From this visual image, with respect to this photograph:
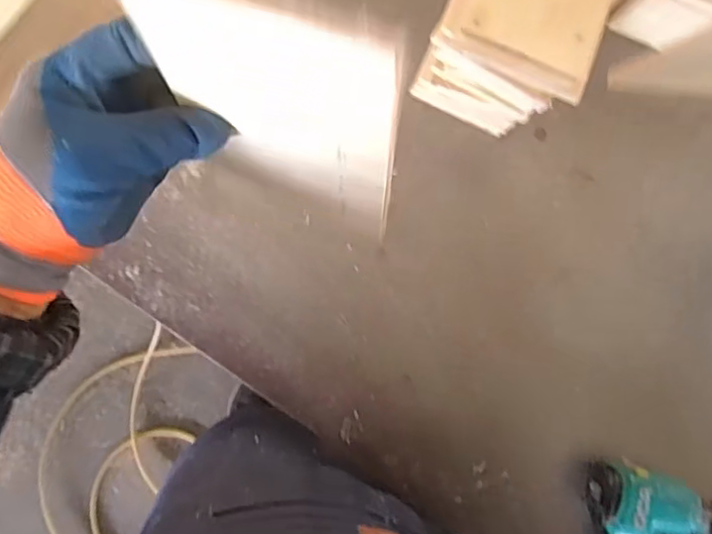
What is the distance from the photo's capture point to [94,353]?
1348mm

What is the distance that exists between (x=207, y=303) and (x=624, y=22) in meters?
0.58

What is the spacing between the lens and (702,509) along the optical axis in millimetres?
620

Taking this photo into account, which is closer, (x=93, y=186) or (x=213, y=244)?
(x=93, y=186)

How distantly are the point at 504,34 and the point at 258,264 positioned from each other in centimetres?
33.3

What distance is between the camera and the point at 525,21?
50.2cm

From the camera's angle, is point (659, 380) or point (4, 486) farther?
point (4, 486)

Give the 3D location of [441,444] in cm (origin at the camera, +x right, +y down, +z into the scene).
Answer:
(9.1, 18.7, 64.9)

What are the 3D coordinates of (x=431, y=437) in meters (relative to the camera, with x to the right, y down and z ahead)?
(0.081, 0.179, 0.649)

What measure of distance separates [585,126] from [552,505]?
0.43m

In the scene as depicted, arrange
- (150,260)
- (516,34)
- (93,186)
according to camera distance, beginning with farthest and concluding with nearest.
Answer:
(150,260)
(516,34)
(93,186)

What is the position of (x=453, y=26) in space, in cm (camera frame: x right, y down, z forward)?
(8.9, -21.9, 52.6)

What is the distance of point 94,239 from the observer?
1.025ft

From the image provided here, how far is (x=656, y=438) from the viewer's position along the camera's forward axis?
68.4 cm

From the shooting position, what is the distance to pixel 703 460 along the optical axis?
2.240 ft

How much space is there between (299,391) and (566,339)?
0.30m

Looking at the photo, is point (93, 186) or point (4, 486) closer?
point (93, 186)

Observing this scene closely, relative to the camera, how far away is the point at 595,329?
0.68m

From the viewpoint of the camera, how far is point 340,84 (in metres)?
0.30

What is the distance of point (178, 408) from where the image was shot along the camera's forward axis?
1.38 meters

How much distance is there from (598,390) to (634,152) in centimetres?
27.9

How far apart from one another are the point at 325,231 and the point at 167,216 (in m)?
0.17

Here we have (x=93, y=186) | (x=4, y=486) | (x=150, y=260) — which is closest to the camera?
(x=93, y=186)
